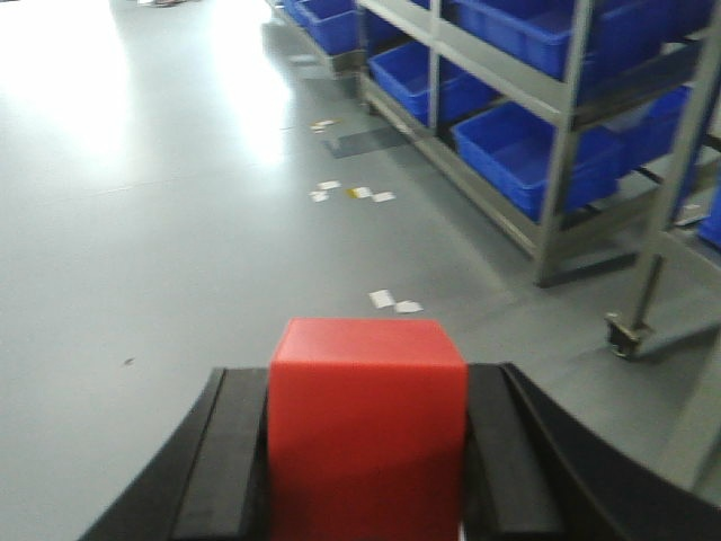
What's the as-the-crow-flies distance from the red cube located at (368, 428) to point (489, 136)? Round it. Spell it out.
One hundred eighty centimetres
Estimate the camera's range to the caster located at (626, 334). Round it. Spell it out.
One hundred thirty-one centimetres
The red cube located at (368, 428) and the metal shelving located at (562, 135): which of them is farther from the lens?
The metal shelving
